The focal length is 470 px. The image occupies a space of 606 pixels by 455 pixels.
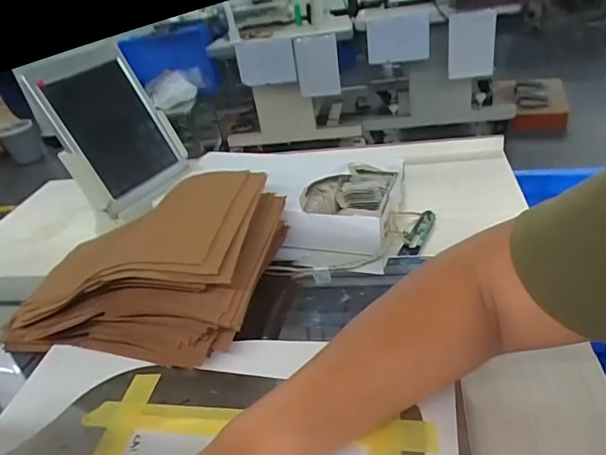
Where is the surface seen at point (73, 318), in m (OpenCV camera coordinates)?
(-0.217, 0.086, 0.446)

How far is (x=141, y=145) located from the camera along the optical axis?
2.223 ft

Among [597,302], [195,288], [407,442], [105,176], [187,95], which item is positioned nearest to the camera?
[597,302]

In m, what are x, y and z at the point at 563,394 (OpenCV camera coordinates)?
(0.203, 0.130, 0.367)

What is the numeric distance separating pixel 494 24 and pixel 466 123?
52.7cm

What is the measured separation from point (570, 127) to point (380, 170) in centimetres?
241.2

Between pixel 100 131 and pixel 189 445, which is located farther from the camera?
pixel 100 131

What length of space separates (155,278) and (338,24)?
222.0cm

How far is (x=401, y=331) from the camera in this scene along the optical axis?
0.32m

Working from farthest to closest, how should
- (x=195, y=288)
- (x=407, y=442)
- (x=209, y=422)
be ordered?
(x=195, y=288) → (x=209, y=422) → (x=407, y=442)

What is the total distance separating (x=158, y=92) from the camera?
262.5cm

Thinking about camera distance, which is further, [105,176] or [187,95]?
[187,95]

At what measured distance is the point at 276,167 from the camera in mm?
735

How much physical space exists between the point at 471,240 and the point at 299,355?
0.18 meters

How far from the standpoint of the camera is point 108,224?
2.160ft

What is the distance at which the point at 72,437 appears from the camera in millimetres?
383

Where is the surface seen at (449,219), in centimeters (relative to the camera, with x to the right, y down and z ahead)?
(18.4, -1.1, 59.3)

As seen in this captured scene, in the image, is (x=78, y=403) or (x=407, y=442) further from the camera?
(x=78, y=403)

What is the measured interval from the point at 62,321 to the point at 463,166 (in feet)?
1.86

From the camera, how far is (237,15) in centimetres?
268.4

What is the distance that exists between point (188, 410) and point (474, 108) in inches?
104.79

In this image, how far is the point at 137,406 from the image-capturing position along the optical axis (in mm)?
398

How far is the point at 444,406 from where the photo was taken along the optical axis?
13.60 inches
